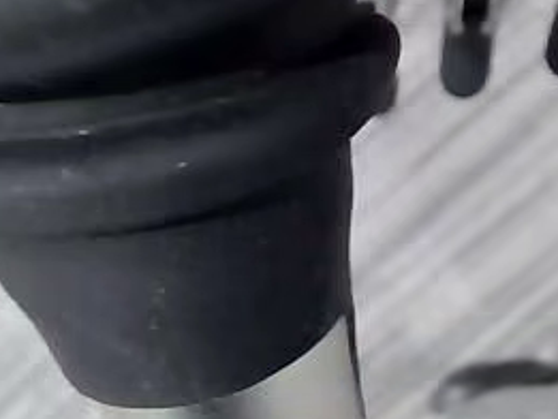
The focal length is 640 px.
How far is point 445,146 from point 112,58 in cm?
52.8

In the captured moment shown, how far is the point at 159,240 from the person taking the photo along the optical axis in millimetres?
71

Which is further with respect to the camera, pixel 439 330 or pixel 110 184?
pixel 439 330

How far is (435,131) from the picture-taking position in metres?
0.566

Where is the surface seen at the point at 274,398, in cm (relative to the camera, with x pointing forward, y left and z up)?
(8.8, 0.0, -2.5)

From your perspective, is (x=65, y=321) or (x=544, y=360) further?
(x=544, y=360)

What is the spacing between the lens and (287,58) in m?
0.066

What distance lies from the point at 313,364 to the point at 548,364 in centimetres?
48.8

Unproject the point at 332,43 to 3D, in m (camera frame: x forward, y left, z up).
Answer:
(0.069, -0.006, 0.018)

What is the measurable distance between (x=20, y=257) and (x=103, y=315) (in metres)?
0.011

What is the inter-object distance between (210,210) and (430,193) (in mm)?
515

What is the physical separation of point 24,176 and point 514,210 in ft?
1.689

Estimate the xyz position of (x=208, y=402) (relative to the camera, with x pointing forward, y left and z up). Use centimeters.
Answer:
(8.6, 0.8, -2.4)

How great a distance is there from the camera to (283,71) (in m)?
0.066

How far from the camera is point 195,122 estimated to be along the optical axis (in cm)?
6.4

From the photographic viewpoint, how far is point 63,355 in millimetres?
90

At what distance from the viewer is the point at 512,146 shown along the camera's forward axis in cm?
53.4

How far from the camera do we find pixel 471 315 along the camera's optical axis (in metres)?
0.541

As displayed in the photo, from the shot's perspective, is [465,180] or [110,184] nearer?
[110,184]

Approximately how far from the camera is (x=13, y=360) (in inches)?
29.46
